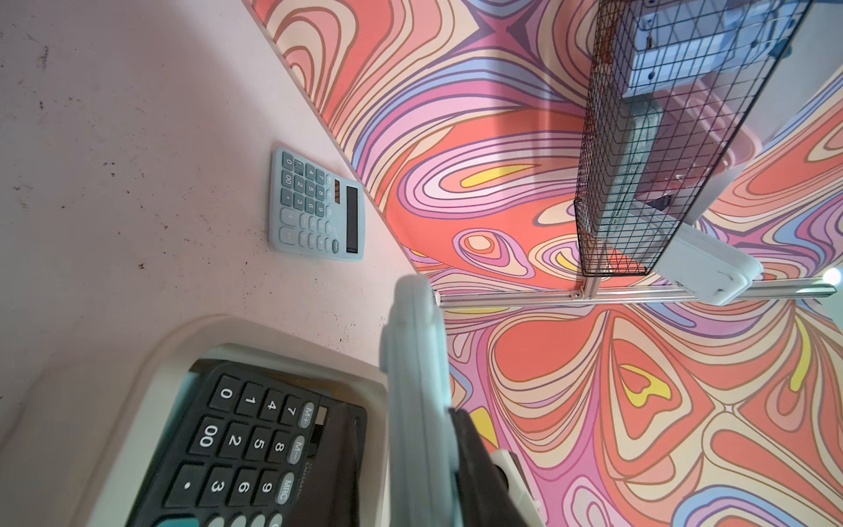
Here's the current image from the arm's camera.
jaw tips to the black calculator at pixel 238,451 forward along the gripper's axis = 1.9 inches.
jaw tips to the light blue calculator at pixel 317,220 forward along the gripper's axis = 12.2 inches.
tool-frame planar TCP move to the black calculator at pixel 238,451 = Left: 4.4 inches / down: 3.6 inches.
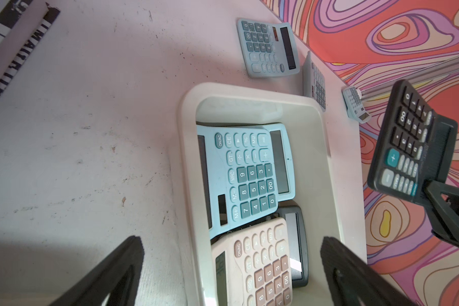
jaw tips to the cream calculator at pixel 251,253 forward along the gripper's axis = 3.0 inches.
jaw tips to the black calculator at pixel 412,157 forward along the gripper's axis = 5.0 inches.
tool-frame planar TCP move to the cream calculator at pixel 251,253 = Right: 0.5 inches / down: 4.7 inches.
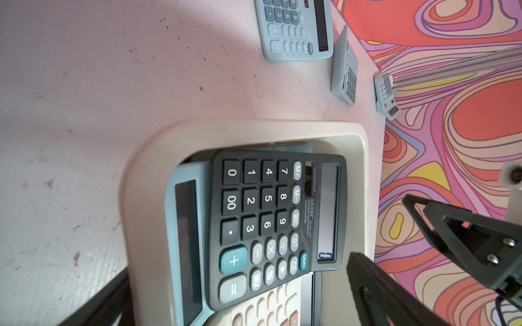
jaw tips to the grey-blue calculator at pixel 296,27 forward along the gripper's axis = 11.7 inches.
jaw tips to the black calculator at pixel 280,195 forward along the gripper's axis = 2.5 inches.
tool-frame planar TCP move to the grey-blue calculator at pixel 296,27 = Right: 2.2 inches / up: 5.3 inches.
